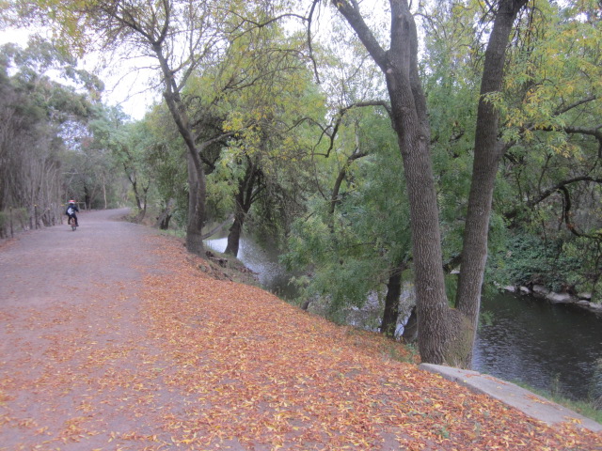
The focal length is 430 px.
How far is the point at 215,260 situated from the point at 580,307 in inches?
628

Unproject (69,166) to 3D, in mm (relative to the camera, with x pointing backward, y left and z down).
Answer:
(-38344, 20819, -5279)

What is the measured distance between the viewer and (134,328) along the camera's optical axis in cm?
674

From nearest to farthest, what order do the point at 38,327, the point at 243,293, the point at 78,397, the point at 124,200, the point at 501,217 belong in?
the point at 78,397 → the point at 38,327 → the point at 501,217 → the point at 243,293 → the point at 124,200

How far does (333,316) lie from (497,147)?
6.33 m

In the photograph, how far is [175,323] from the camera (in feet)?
23.4

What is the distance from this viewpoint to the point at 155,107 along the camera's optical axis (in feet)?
61.0

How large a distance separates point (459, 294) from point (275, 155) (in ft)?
22.7

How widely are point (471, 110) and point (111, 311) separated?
27.2 ft

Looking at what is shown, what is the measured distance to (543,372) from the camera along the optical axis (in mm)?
12297

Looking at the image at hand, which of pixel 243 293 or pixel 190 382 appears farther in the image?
pixel 243 293

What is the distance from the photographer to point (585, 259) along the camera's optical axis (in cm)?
1048

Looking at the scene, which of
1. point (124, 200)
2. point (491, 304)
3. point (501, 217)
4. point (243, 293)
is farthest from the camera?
point (124, 200)

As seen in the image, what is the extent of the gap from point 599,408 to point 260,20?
1027cm

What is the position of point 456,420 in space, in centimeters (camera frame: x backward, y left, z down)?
(-391, -143, 179)

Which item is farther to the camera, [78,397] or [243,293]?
[243,293]

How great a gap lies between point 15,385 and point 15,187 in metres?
18.1

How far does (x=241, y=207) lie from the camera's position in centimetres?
1914

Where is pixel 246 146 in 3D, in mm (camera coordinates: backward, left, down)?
(-12102, 1533, -2252)

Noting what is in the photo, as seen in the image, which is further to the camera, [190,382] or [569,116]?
[569,116]

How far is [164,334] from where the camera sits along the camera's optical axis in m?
6.47

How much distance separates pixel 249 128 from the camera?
10.8 m

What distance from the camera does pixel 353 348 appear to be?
7.48 metres
